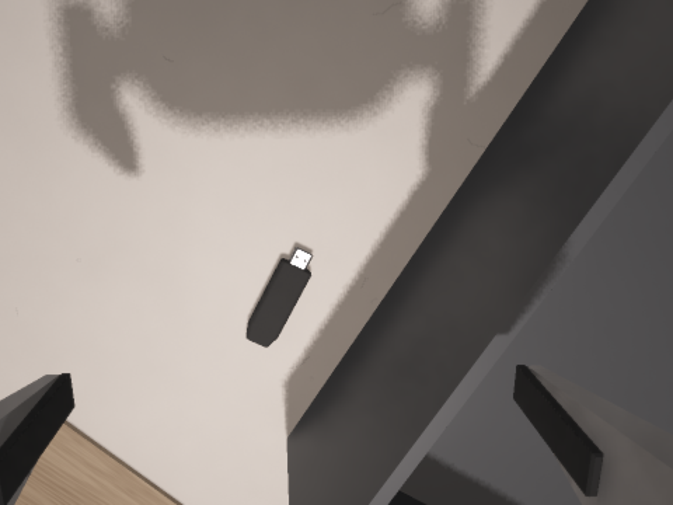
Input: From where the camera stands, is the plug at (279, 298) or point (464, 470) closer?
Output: the plug at (279, 298)
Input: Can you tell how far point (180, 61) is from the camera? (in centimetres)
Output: 20.3 centimetres
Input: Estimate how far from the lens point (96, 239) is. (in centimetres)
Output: 21.6 centimetres
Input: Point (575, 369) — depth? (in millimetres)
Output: 251 millimetres
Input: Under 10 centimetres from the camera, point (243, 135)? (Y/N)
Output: N
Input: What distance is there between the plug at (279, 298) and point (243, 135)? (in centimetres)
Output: 6.7 centimetres
